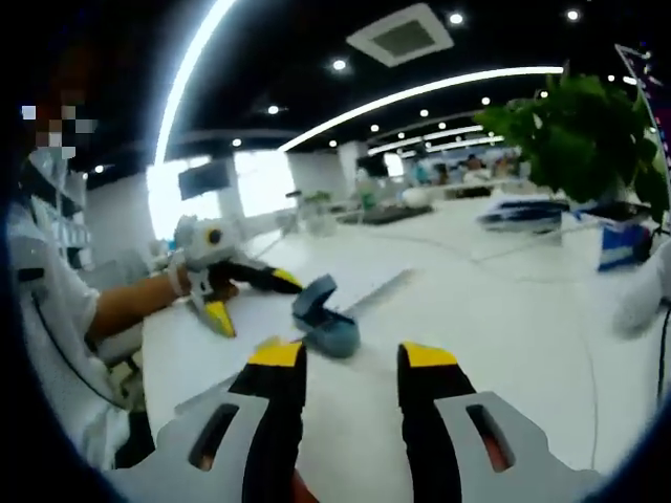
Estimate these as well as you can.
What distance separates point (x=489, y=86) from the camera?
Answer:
3.166 m
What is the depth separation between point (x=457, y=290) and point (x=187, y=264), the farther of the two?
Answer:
0.052 m
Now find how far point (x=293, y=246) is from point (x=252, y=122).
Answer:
4.301 m
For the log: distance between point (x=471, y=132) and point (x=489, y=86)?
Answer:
1.621 m
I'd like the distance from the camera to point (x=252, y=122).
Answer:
3.696 m
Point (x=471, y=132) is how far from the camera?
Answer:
4.707 m
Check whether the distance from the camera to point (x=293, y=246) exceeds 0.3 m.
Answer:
Yes
